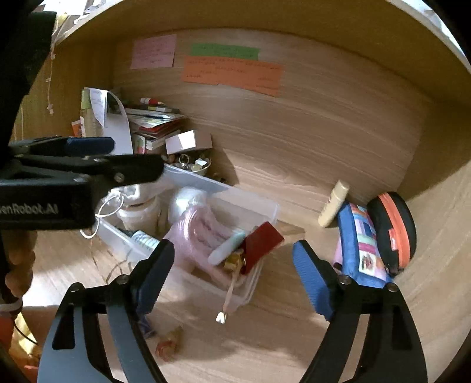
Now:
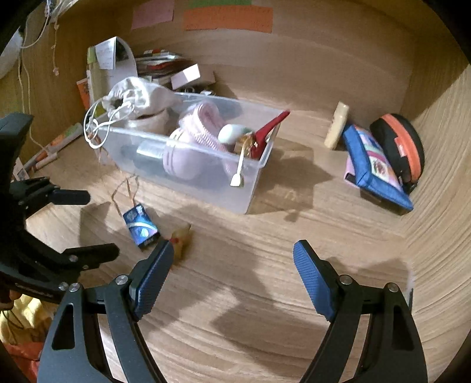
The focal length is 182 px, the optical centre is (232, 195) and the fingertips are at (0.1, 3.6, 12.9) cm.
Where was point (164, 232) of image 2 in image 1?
[158, 329]
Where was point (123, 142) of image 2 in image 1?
[114, 236]
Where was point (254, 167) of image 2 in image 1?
[238, 303]
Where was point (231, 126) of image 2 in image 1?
[222, 247]
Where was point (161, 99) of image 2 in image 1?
[151, 187]
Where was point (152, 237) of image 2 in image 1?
[148, 334]
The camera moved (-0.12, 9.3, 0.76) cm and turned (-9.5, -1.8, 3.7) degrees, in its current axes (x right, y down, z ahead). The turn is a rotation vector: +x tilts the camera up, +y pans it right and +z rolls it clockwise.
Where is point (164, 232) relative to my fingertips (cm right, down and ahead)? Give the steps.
Same point in image 1: (158, 329)
Lens distortion: too large to triangulate
Depth: about 17.5 cm
Right of the camera: about -7.0 cm
Down from the camera: about 3.8 cm
From the fingertips = (right, down, depth) - fingertips = (-7.0, 3.8, 17.5) - (0.1, 3.6, 12.9) = (-7.1, 0.2, 4.6) cm
If I closed now, would that point be between the fingertips? no
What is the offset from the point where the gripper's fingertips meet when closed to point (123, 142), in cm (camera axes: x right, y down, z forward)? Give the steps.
Same point in image 1: (114, 236)
Lens distortion: too large to triangulate
Depth: about 18.6 cm
Right of the camera: about -13.3 cm
Down from the camera: about -6.5 cm
From the fingertips = (right, down, depth) - fingertips = (-13.3, -6.5, 18.6) - (0.1, 3.6, 12.9) = (-13.4, -10.1, 5.7) cm
If I closed now, would that point be between the fingertips? no
